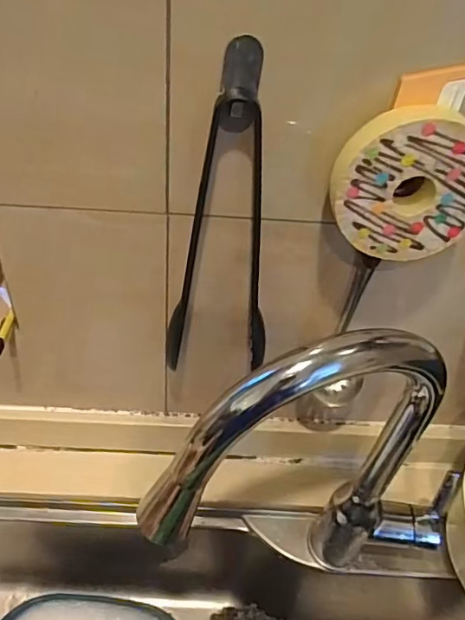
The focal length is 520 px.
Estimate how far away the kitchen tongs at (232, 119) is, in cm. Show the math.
Edge pixels: (252, 35), (250, 370)
True span: about 27.2 cm
Span in pixels = sqrt((252 - 250)^2 + (370 - 35)^2) = 335 px
Distance from the camera = focal length * true span / span in pixels = 520 * 27.2 / 335 = 42.2 cm
